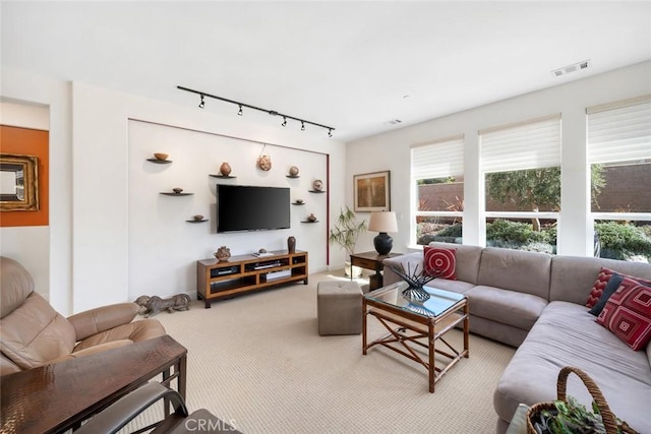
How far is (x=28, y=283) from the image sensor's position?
1633mm

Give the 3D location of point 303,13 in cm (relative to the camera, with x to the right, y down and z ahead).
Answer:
(-15, -144, 184)

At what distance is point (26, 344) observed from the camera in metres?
1.34

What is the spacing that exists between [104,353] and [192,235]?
8.39ft

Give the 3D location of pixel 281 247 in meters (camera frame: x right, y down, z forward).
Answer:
(-0.77, 0.53, 4.52)

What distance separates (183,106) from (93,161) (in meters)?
1.25

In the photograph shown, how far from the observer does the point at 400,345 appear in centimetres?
236

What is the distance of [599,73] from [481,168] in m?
1.34

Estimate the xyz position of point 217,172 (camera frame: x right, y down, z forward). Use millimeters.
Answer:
(-1591, -657, 3820)

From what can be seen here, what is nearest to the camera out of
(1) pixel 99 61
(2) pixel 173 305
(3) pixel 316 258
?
(1) pixel 99 61

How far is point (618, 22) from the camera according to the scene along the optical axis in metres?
1.93

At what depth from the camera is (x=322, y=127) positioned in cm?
436

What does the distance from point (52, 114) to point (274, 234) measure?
2.94 metres

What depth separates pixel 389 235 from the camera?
173 inches

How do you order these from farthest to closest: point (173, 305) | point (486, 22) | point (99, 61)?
point (173, 305), point (99, 61), point (486, 22)

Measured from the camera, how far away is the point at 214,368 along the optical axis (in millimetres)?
2037

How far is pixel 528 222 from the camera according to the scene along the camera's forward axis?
317 centimetres

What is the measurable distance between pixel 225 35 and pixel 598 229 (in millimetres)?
4012

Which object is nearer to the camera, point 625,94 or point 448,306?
point 448,306

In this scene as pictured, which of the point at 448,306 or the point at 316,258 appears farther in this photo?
the point at 316,258

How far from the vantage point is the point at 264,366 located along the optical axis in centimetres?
207

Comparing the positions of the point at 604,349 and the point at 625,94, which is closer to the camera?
the point at 604,349

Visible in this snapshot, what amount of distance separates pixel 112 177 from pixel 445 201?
4332 mm
